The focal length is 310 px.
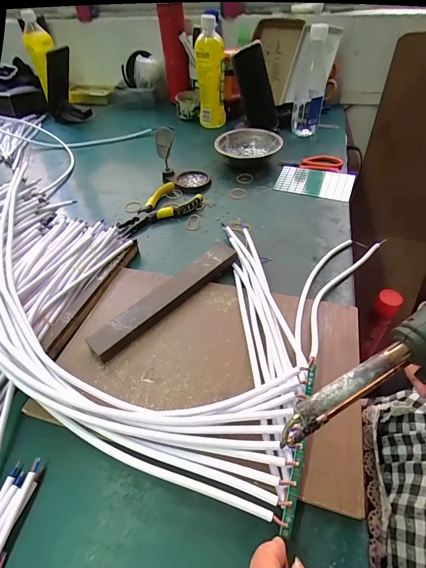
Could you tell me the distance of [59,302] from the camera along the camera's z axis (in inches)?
14.28

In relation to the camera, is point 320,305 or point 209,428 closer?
point 209,428

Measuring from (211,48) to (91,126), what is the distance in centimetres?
37.4

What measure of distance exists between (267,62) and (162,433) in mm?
705

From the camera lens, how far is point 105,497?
0.246m

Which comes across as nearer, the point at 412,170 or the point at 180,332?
the point at 180,332

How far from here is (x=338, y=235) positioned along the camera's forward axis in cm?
44.5

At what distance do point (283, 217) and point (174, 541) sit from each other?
42.1cm

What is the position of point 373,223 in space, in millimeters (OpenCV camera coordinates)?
(449, -168, 865)

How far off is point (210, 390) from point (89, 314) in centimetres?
17.2

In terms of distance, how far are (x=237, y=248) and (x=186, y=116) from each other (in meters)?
0.487

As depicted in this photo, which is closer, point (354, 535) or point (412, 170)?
point (354, 535)

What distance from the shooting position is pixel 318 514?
230 mm

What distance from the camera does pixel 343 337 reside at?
331mm

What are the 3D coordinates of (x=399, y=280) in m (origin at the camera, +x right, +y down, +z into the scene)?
(0.571, -0.011, 0.946)

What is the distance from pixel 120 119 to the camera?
79.7 centimetres

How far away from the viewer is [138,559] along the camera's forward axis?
219 millimetres

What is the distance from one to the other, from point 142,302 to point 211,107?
52.2cm

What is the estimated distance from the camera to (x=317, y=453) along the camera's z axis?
0.248m

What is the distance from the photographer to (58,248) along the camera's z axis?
0.405 m

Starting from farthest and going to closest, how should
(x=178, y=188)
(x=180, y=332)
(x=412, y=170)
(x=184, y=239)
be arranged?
1. (x=412, y=170)
2. (x=178, y=188)
3. (x=184, y=239)
4. (x=180, y=332)

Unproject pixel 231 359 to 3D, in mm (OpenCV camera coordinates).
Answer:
(19, 77, 316)

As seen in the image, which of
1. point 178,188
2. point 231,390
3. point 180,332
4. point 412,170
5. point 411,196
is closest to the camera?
point 231,390
